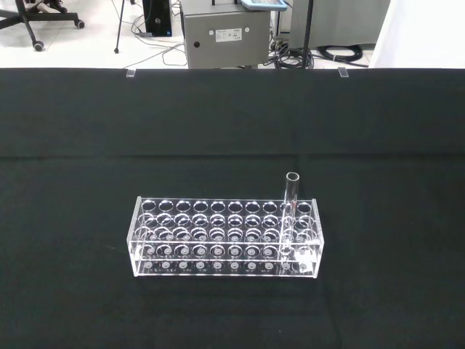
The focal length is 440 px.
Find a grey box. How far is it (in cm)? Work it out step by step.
Pixel: (224, 33)
Edge pixels: (184, 34), (269, 34)
Apparent size = 269 − 184 = 85 px
Actual size ≈ 40.4 cm
Depth = focal length × actual size / apparent size = 440 × 40.4 / 85 = 209.1 cm
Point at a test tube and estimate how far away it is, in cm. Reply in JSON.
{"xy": [290, 200], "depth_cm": 56.1}
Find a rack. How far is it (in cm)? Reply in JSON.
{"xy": [224, 238], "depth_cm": 60.0}
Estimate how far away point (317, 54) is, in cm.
255.1
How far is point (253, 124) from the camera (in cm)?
88.4
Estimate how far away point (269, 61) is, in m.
2.404
